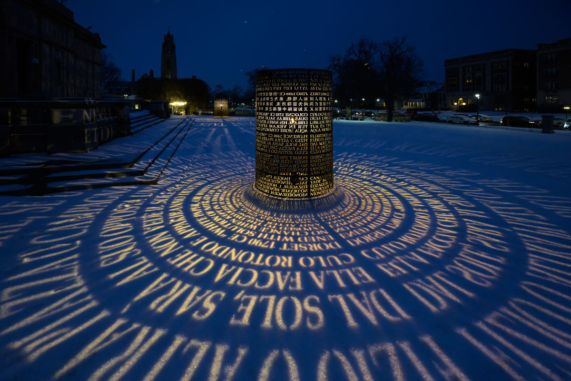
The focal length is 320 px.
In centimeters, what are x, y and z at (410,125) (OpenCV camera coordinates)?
(1003, -523, 2589)

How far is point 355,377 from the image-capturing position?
2.51 metres

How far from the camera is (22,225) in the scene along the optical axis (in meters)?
5.38

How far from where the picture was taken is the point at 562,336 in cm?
293

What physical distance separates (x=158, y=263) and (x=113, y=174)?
16.7 feet

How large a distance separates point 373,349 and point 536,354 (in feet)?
4.44

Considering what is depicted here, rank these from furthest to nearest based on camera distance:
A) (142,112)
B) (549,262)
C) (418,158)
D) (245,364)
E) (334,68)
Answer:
(334,68) → (142,112) → (418,158) → (549,262) → (245,364)

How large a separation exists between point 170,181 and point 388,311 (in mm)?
6826

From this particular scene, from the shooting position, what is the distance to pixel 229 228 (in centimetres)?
552

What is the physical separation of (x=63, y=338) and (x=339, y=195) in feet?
17.8

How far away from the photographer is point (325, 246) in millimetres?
4816

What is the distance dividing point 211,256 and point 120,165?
5854 millimetres

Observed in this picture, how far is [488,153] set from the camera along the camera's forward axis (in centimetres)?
1197

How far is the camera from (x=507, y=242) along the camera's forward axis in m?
4.86

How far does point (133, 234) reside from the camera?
5.18 m

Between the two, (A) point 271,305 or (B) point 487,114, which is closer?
(A) point 271,305

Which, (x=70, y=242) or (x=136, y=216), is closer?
(x=70, y=242)

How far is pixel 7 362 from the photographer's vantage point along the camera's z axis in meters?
2.62

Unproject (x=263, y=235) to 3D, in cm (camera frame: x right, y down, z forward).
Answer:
(-36, 72, 525)

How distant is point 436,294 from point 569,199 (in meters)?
5.32

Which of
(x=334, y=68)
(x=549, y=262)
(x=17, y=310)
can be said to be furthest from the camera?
(x=334, y=68)

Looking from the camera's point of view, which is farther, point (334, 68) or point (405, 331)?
point (334, 68)

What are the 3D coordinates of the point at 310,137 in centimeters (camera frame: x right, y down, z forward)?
(51, -108, 664)
